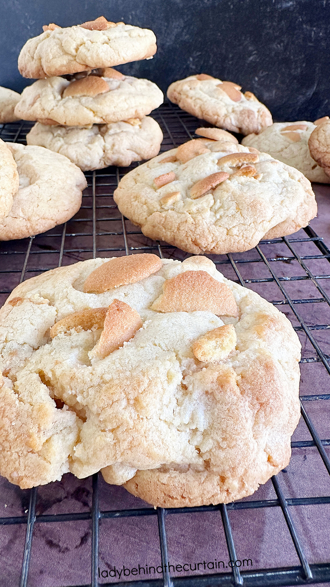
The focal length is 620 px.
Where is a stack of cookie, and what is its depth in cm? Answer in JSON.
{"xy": [90, 94], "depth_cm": 33.5}
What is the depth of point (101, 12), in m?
0.421
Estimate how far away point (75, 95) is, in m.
0.338
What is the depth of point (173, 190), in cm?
29.3
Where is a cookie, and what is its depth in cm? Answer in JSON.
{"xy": [215, 196], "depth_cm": 28.7}
